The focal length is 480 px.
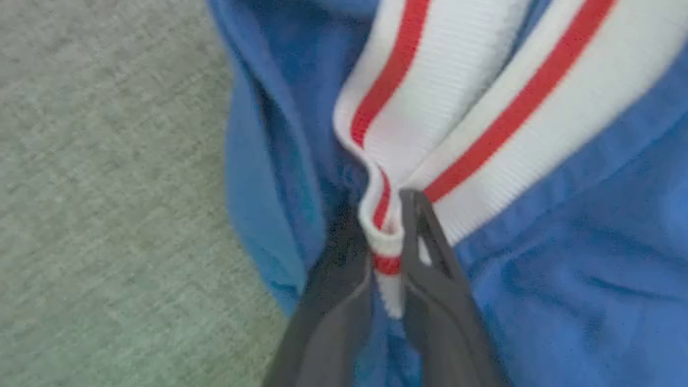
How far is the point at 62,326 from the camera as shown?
0.09m

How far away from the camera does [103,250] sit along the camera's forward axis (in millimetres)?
93

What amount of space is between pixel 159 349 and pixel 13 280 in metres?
0.03

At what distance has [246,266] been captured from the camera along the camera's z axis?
101 mm

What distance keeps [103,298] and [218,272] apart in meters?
0.02

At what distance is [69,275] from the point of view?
92mm

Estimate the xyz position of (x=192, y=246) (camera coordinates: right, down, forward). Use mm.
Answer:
(-30, 10, 98)

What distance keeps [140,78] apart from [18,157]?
0.03 meters

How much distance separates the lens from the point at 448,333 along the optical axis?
0.07 m

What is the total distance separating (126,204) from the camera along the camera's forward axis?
0.09 m

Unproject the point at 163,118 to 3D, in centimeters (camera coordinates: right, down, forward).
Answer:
(-3.4, -1.4, 9.2)

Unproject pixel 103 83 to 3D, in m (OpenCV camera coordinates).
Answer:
(-0.044, -0.020, 0.088)

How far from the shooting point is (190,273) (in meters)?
0.10

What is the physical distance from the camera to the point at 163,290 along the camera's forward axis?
98mm

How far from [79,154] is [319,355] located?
0.06 m

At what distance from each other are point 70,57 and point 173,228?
0.118ft

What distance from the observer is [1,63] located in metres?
0.08
